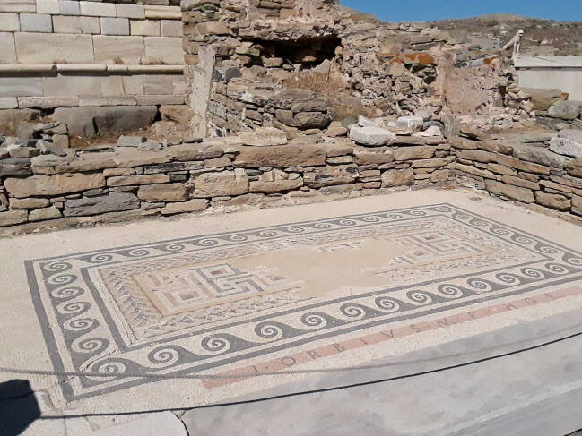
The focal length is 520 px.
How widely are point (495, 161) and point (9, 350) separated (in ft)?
16.8

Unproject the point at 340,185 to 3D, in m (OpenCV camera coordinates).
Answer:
(0.55, -0.36, 5.75)

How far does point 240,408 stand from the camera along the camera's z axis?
2.37 metres

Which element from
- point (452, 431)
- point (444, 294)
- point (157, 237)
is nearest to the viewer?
point (452, 431)

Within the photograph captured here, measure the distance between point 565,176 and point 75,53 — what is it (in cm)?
835

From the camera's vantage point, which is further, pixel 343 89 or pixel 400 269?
pixel 343 89

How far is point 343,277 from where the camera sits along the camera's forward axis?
380cm

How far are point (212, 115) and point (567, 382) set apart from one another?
23.1 feet

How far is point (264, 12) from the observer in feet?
28.9

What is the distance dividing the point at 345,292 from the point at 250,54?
5.89 meters

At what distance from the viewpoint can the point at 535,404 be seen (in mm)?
2455

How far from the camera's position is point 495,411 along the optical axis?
7.78 ft

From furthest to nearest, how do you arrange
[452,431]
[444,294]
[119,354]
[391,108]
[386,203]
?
[391,108] > [386,203] > [444,294] > [119,354] > [452,431]

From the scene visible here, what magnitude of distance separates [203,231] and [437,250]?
2067 mm

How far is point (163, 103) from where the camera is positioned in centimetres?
1017

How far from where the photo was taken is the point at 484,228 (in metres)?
4.90

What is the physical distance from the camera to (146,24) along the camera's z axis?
9.82 meters

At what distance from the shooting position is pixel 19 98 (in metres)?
9.16

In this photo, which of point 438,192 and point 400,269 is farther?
point 438,192

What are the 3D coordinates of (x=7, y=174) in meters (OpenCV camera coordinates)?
(-2.39, -0.37, 4.36)

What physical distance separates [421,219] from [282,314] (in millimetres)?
2406

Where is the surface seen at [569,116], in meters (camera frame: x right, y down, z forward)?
(3.51, -1.28, 6.44)

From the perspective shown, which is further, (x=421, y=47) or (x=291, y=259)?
(x=421, y=47)
